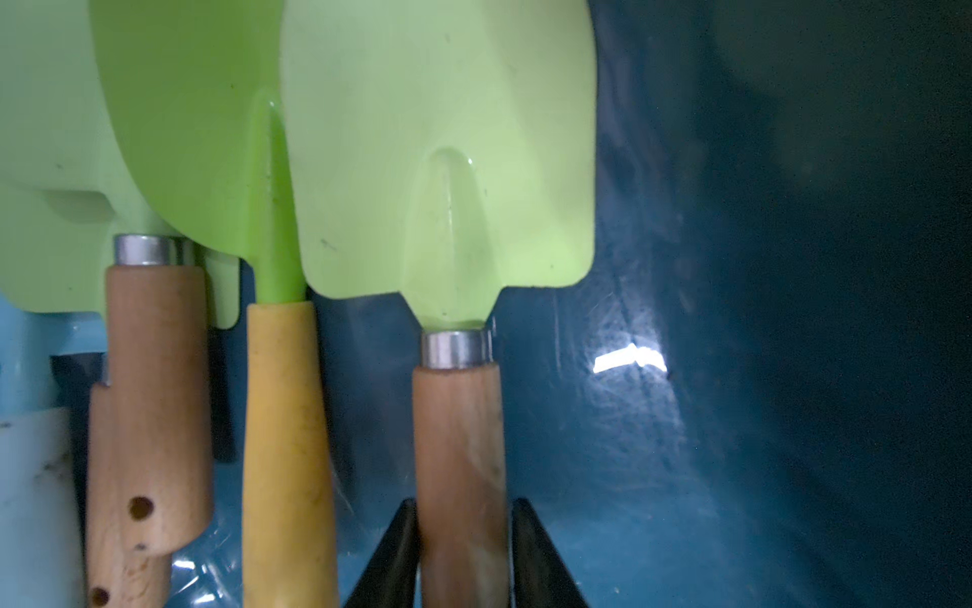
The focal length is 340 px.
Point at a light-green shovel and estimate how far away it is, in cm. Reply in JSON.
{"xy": [441, 173], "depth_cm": 8.0}
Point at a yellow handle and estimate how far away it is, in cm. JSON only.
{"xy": [284, 421], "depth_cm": 9.1}
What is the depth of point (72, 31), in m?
0.077
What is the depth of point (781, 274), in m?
0.078
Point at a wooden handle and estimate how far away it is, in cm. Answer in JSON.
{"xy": [153, 368], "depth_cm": 9.4}
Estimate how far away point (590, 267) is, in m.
0.087
